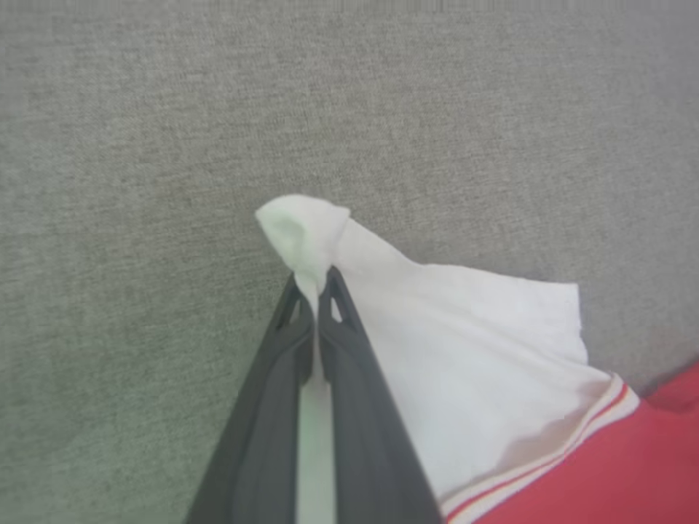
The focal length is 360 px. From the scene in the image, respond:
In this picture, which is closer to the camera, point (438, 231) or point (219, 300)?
point (219, 300)

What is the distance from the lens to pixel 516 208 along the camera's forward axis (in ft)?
0.516

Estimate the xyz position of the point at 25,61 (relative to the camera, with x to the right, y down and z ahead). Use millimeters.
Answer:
(-109, -68, 107)

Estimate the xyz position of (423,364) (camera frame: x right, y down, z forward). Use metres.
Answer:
(0.027, 0.038, 0.135)

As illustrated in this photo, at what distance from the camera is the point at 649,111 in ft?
0.625

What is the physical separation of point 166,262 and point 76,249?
0.090 ft

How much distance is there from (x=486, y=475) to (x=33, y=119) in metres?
0.204

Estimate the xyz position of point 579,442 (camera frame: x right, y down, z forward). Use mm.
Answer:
(96, 75, 153)

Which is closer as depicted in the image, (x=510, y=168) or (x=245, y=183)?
(x=245, y=183)

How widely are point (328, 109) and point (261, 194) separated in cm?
4.3

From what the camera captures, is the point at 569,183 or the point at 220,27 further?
the point at 569,183

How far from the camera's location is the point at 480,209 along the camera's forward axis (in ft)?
0.498

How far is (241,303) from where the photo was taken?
0.121m

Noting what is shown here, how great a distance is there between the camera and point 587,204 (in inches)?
6.70

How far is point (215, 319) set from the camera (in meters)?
0.118

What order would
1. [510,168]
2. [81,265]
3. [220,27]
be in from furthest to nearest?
[510,168]
[220,27]
[81,265]

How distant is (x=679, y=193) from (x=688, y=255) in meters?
0.033

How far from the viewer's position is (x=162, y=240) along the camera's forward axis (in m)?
0.115

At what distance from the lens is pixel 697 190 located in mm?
198

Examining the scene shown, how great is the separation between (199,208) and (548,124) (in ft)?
0.521

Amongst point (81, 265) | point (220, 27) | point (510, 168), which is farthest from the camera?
point (510, 168)

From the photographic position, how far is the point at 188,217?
0.386ft

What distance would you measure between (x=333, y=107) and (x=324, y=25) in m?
0.036
